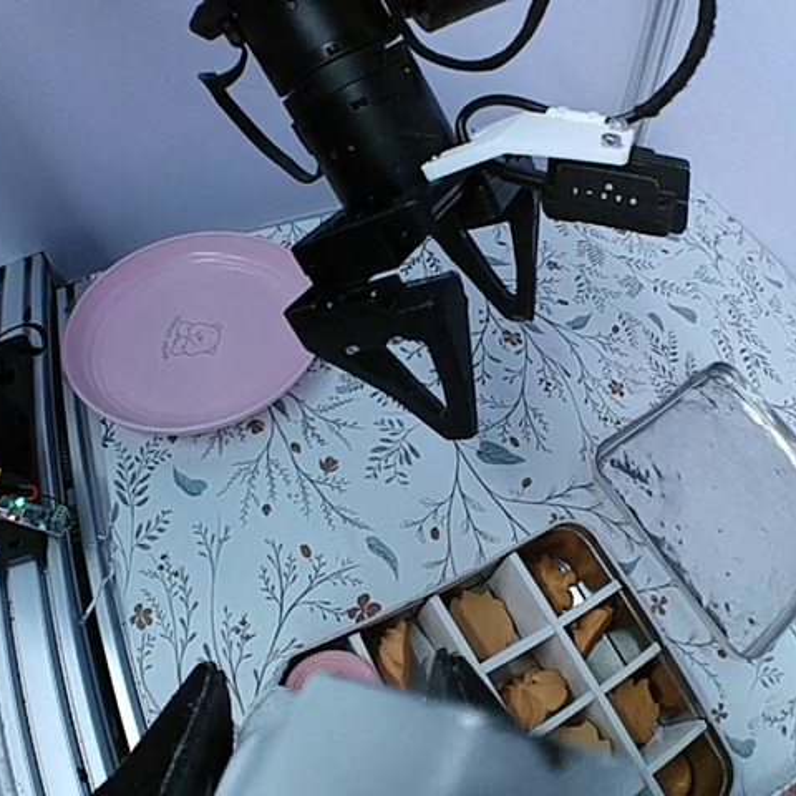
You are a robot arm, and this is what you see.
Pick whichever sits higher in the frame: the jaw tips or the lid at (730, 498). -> the lid at (730, 498)
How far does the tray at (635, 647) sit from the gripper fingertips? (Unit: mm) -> 248
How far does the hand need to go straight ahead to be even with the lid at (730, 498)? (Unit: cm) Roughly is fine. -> 20
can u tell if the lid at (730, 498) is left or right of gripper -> right
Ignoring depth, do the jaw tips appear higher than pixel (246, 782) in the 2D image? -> yes
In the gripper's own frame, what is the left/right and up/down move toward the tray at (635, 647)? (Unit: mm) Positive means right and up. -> 170, -145
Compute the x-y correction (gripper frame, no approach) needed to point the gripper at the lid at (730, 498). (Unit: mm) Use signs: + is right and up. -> 290, -118
